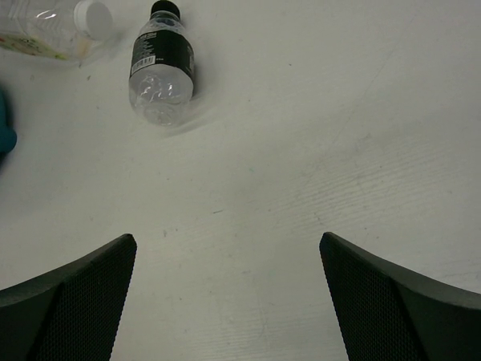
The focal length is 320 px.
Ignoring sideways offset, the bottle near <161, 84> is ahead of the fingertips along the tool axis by 18 centimetres.
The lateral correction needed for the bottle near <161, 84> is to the left.
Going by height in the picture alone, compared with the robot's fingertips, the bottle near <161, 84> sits higher.
